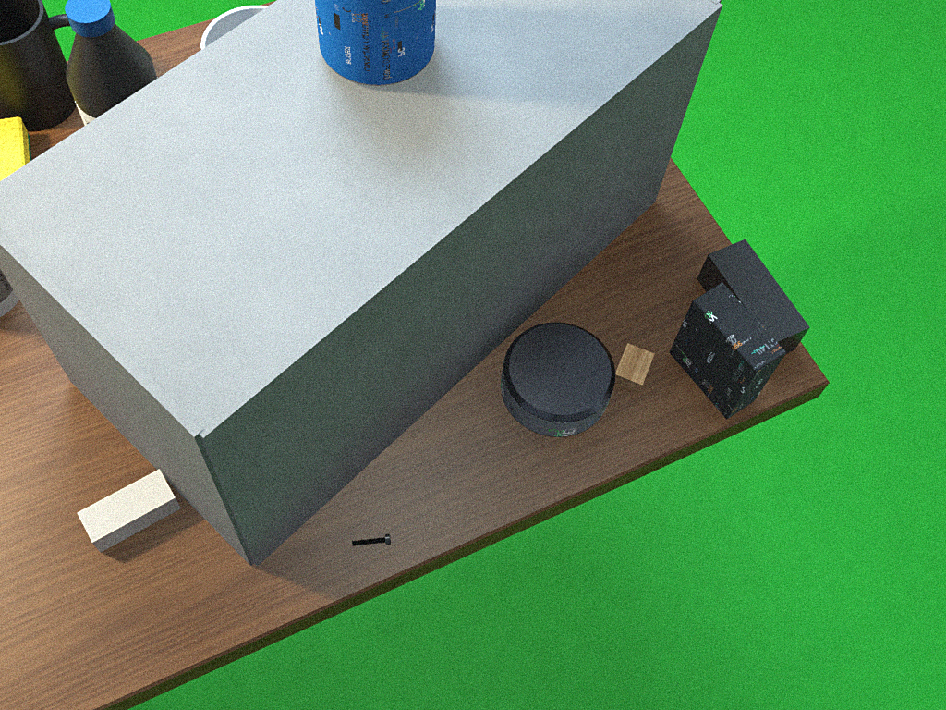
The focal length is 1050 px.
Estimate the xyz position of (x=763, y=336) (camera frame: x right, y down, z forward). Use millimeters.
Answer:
(209, -14, 754)

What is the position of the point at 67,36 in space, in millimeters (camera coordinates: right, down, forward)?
(-820, -644, 2118)

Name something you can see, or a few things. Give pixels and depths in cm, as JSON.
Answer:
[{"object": "block", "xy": [755, 291], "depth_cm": 82.5}, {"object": "can", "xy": [557, 379], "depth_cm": 78.0}]

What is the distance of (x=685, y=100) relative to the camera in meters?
0.785

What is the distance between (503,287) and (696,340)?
156mm

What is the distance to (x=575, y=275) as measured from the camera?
866 millimetres

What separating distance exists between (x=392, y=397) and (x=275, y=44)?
244 mm

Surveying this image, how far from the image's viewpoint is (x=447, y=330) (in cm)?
71.7

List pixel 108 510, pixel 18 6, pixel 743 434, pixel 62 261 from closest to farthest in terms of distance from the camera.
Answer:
pixel 62 261 < pixel 108 510 < pixel 18 6 < pixel 743 434

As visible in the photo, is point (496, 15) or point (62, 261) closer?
point (62, 261)

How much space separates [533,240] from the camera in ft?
2.400

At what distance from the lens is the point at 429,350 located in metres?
0.715

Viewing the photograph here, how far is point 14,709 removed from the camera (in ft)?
2.236

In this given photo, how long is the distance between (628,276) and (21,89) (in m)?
0.524

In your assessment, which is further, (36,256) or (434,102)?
(434,102)

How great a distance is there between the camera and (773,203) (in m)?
2.014

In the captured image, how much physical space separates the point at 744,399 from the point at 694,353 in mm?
51

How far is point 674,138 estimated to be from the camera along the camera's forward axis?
82.8 cm
